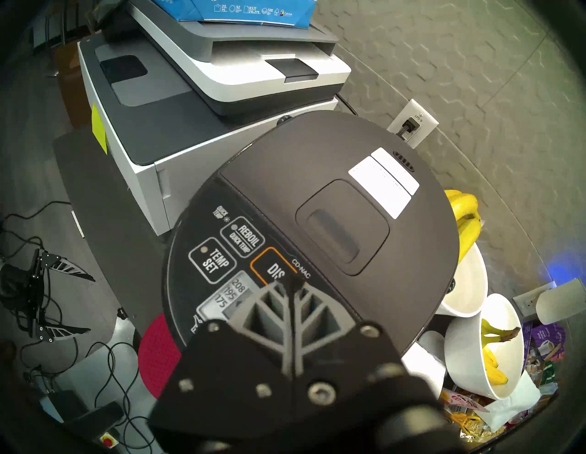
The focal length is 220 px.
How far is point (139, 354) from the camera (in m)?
0.319
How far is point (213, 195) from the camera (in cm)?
13.8
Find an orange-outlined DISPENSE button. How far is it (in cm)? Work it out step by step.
Location: (269, 265)
Opposite edges: (260, 279), (284, 257)
Apparent span = sqrt((284 - 260)^2 + (279 - 257)^2) = 33 px
Actual span ≈ 1.8 cm
Distance from the camera = focal length * actual span / apparent span = 220 * 1.8 / 33 = 12.0 cm
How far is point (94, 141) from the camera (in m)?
0.465
